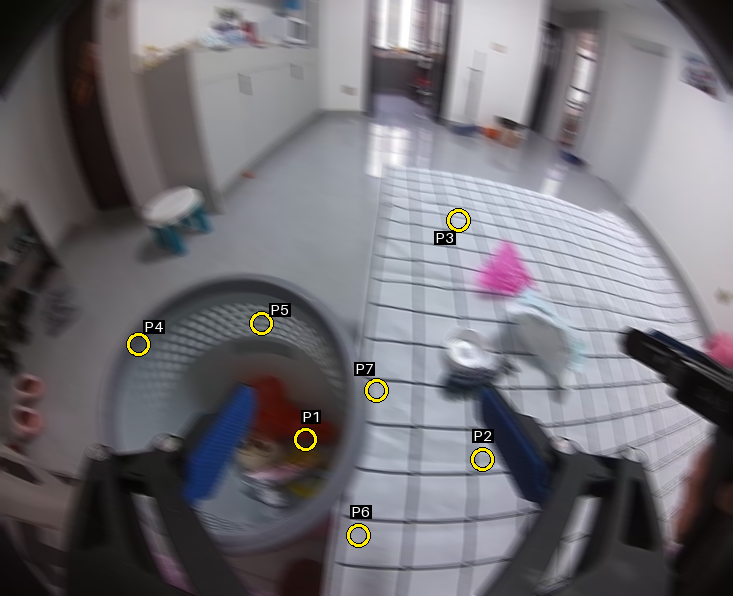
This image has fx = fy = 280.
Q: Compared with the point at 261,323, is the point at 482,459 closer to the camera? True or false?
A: true
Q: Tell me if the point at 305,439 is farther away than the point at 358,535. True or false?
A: true
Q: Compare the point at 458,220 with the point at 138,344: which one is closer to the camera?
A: the point at 138,344
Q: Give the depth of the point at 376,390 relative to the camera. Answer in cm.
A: 22 centimeters
